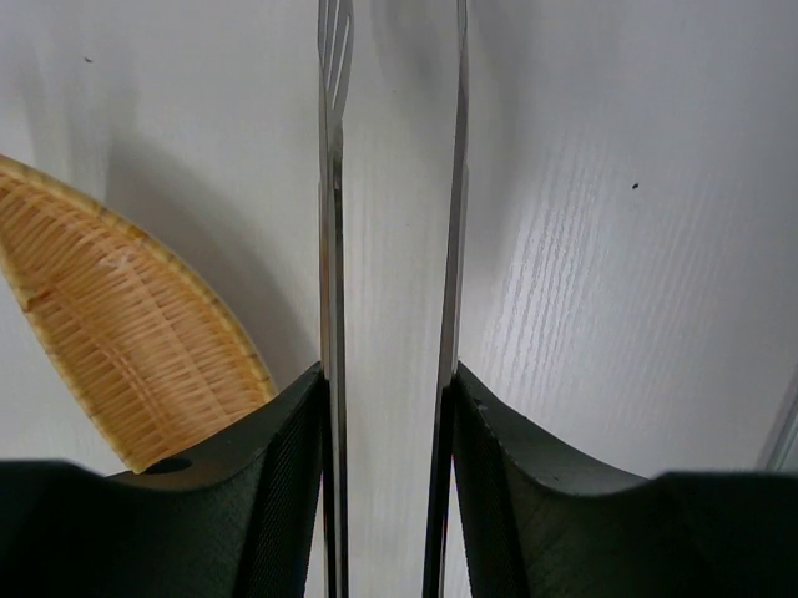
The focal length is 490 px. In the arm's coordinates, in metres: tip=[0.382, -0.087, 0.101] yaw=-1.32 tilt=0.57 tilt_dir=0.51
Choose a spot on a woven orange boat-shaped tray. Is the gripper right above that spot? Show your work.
Woven orange boat-shaped tray: at (156, 360)
Going straight down, the gripper lands at: (417, 289)
Offset right in the image ≈ -0.138 m
Offset up in the image ≈ -0.047 m
Image right, in the arm's axes = (cos(yaw), sin(yaw)) = (cos(-1.32), sin(-1.32)) = (0.248, -0.969)
Image up, in the arm's axes = (-sin(yaw), cos(yaw)) = (0.969, 0.248)
Move = offset right · image right + offset up · image up = -0.138 · (0.248, -0.969) + (-0.047) · (0.969, 0.248) = (-0.080, 0.122) m
Goal = tip + move = (0.382, -0.087) + (-0.080, 0.122) = (0.302, 0.035) m
Distance to move = √((-0.080)² + 0.122²) = 0.146 m
Lined up (within 0.02 m)? 0.146 ≥ 0.02, so no
